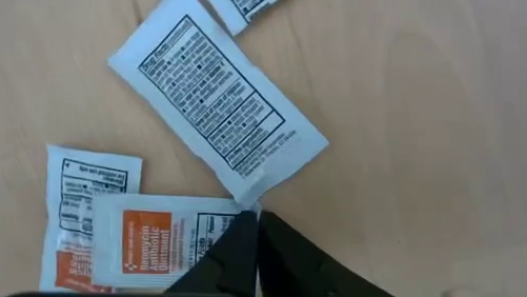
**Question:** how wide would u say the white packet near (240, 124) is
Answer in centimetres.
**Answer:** From the image, the width of the white packet near (240, 124) is estimated at 3.0 centimetres.

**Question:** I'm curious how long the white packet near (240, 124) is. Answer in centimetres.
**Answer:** The overall length of the white packet near (240, 124) works out to 6.3 centimetres.

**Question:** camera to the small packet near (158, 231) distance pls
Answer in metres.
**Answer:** The camera is separated from the small packet near (158, 231) by 0.111 metres.

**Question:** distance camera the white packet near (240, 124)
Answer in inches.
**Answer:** In this image, the depth of the white packet near (240, 124) is roughly 4.0 inches.

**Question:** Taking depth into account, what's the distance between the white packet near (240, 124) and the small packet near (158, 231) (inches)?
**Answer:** In the real scene, the white packet near (240, 124) and the small packet near (158, 231) are separated by 1.7 inches, point to point.

